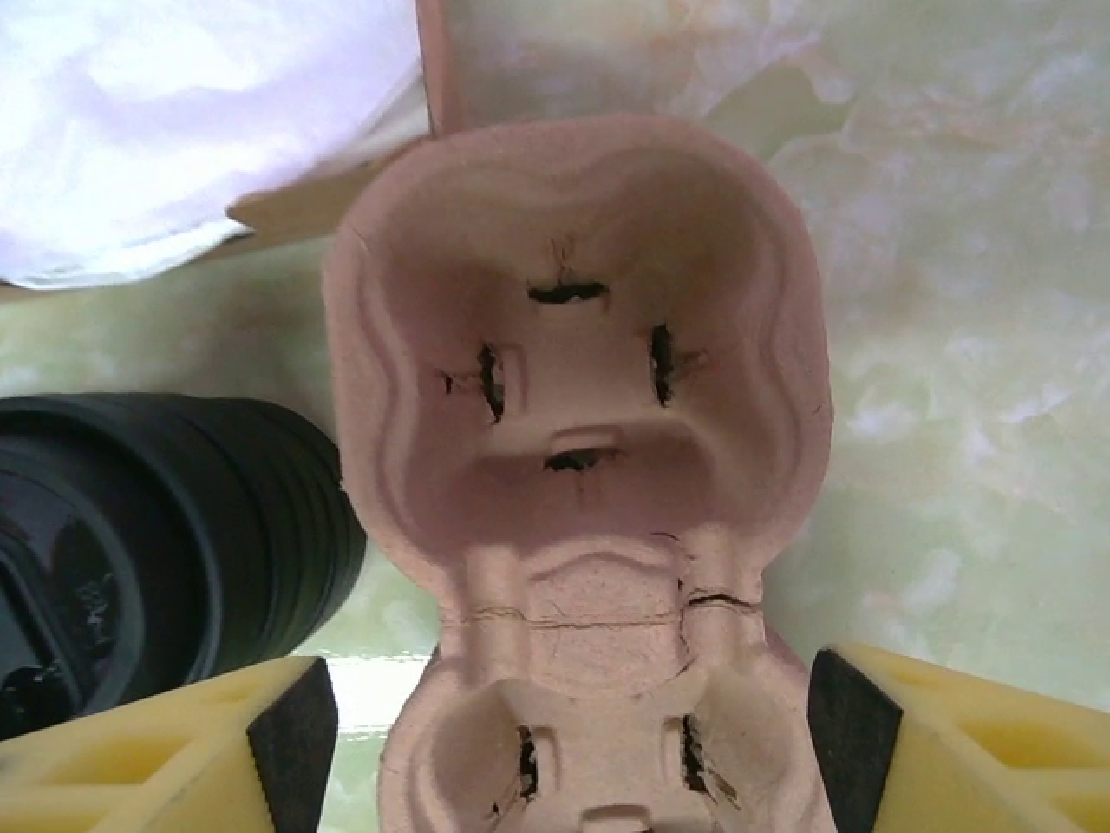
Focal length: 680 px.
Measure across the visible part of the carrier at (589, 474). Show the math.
Physical span ≈ 10.2 cm
Edge pixels: (345, 477), (822, 473)
Span in the image = √((822 - 345)² + (477 - 473)²) = 477 px
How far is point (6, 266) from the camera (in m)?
0.194
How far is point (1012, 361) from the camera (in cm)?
22.2
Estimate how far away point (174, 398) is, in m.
0.179
